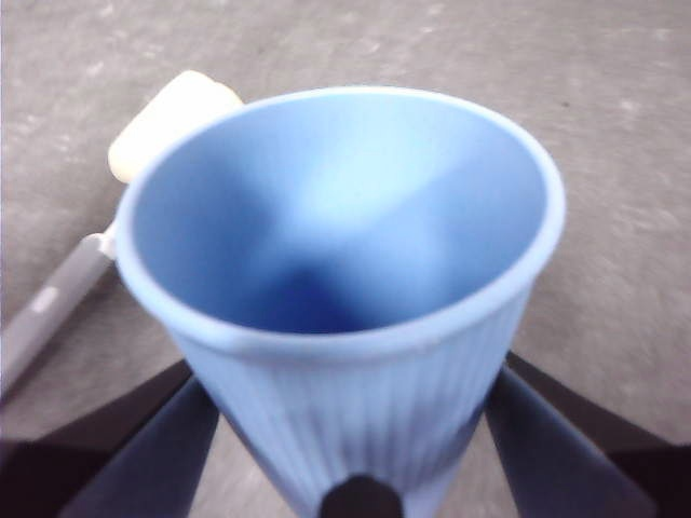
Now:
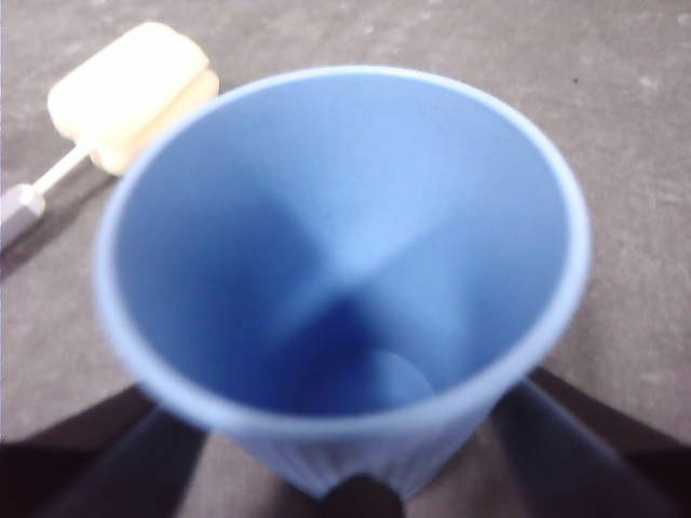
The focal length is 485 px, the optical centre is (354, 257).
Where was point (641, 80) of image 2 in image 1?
[623, 103]
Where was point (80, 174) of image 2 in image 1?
hidden
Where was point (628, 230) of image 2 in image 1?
[609, 256]
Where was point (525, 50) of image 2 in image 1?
[520, 70]
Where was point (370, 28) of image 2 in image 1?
[377, 45]
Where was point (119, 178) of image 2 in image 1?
hidden
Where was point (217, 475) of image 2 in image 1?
hidden
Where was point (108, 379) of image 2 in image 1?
hidden
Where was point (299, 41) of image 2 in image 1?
[311, 60]
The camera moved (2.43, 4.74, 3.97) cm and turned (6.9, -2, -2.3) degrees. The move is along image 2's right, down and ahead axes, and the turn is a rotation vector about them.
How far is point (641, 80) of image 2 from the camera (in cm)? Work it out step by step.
Match in image 1: (623, 103)
Lens distortion: small
With the camera's turn undone = (623, 103) rotated by (-6.9, 2, 2.3) degrees = (642, 174)
Parallax in y = 174 − 80 = 94 px
Pixels from centre = 174 − 257 = -83 px
Depth = (focal length × move down − pixels from centre × move ahead) ÷ parallax = (485 × 4.74 − (-83) × 3.97) ÷ 94 = (2298.9 − (-329.51)) ÷ 94 = 2628.41 ÷ 94 = 28.0 cm
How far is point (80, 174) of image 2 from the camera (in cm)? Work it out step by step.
Match in image 1: hidden, so can't triangulate
Depth ≈ 26.2 cm
